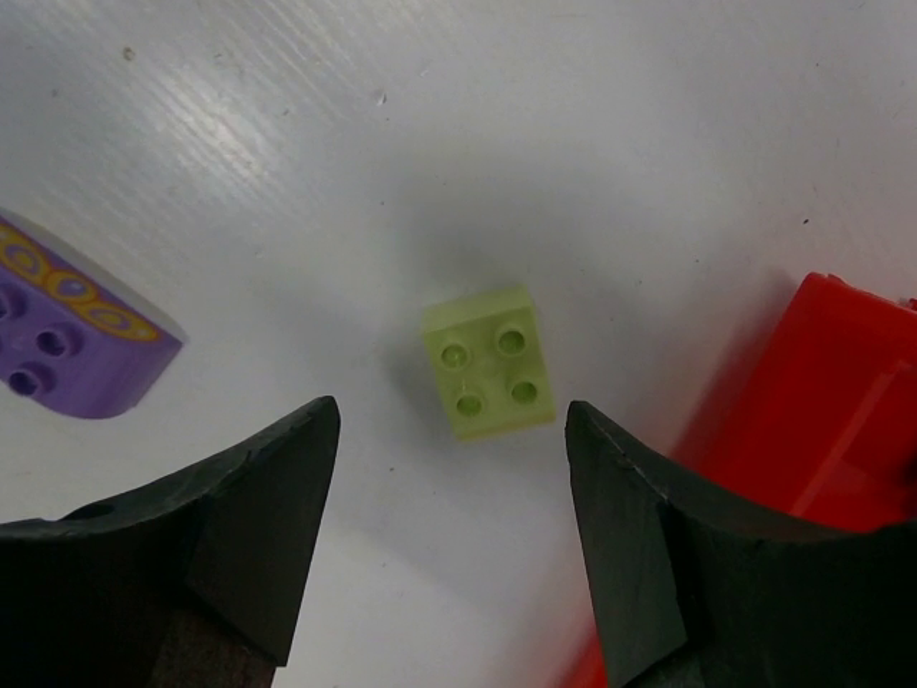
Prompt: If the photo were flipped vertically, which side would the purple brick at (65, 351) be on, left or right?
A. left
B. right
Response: A. left

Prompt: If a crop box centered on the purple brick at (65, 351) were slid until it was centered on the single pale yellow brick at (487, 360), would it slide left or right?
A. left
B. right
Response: B. right

